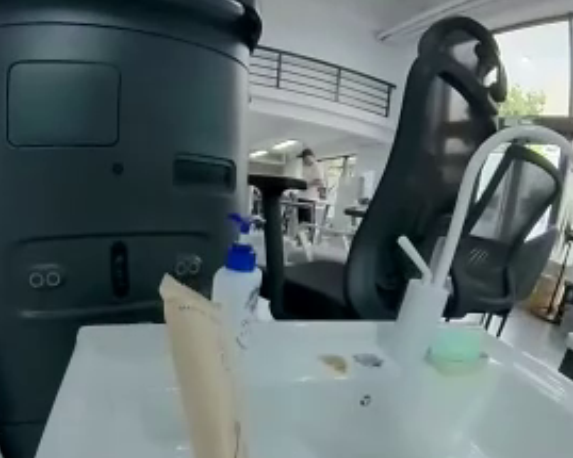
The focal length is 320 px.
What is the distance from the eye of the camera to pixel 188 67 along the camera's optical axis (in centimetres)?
51.5

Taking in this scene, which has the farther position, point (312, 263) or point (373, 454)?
point (312, 263)

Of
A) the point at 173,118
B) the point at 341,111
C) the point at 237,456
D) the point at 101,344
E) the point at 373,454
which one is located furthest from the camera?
the point at 341,111

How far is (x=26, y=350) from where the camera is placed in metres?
0.36

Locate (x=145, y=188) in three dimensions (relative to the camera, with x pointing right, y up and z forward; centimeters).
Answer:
(-20.8, 7.1, 47.9)

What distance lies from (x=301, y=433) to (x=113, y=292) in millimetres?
350

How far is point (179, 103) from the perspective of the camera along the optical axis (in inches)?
20.05

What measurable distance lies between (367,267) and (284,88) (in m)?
5.55

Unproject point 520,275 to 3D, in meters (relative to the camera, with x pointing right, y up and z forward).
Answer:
(1.073, -0.135, 1.375)

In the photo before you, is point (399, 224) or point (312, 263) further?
point (312, 263)

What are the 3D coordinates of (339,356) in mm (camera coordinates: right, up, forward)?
(75, -164, 406)

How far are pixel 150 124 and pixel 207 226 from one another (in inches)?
7.39

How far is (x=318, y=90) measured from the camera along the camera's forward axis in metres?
5.99

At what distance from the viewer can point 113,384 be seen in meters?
0.25

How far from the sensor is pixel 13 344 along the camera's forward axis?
35.1cm

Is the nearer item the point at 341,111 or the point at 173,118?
the point at 173,118

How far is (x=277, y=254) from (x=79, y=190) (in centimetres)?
52.4

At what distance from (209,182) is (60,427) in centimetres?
44.7

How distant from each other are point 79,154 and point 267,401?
0.42 m

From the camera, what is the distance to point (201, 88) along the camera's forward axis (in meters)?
0.53

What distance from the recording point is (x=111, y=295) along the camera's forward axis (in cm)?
44.8

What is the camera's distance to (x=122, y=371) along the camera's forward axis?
27.7 centimetres

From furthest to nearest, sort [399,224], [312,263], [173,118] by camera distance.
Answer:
[312,263] > [399,224] > [173,118]
